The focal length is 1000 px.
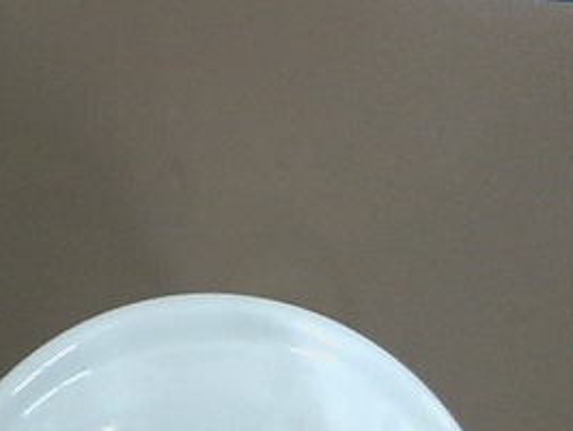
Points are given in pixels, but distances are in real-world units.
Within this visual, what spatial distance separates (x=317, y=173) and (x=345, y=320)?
4.7 centimetres

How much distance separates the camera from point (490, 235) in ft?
1.105

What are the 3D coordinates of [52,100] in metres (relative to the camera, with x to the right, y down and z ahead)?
(-0.077, -0.037, 0.321)

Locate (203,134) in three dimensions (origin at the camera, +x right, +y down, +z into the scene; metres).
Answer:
(-0.027, -0.026, 0.327)

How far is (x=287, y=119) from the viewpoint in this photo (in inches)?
13.02

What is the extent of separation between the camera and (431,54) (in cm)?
33.8

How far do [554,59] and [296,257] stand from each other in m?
0.109

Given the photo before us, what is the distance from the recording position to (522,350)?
0.336 m

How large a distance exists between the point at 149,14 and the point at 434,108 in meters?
0.099

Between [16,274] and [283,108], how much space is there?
102 millimetres

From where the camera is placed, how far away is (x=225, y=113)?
12.92 inches

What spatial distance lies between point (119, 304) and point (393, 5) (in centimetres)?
13.4

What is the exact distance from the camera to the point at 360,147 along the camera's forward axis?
0.333 metres

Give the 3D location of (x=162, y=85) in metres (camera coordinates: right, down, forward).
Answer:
(-0.041, -0.043, 0.326)

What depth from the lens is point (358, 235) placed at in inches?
13.03

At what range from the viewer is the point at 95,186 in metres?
0.321

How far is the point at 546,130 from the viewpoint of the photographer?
0.341 metres

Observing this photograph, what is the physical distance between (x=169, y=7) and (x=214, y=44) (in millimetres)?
20
